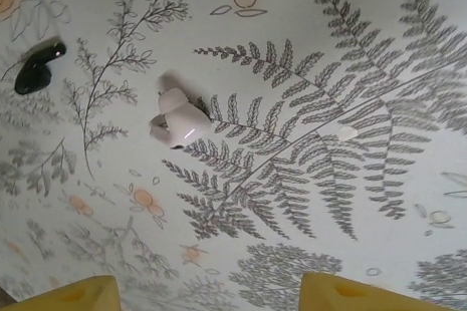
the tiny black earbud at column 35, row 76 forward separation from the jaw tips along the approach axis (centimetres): 10.2
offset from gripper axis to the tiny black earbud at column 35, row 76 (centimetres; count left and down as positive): +7.6, -2.4
